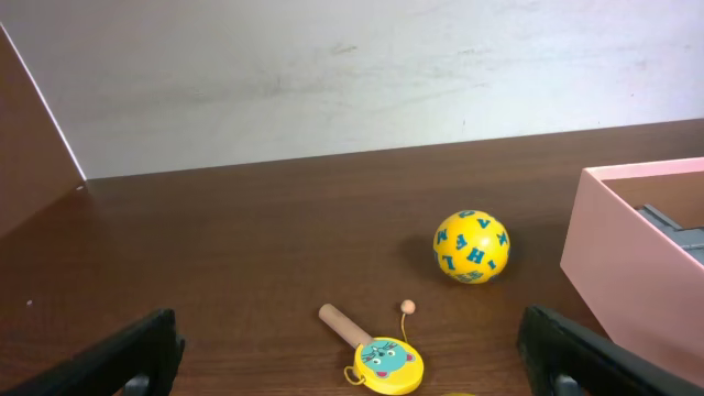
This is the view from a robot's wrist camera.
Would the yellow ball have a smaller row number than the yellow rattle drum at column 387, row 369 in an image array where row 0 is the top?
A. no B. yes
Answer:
B
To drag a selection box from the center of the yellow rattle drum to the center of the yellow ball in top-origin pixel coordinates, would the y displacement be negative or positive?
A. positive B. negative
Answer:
B
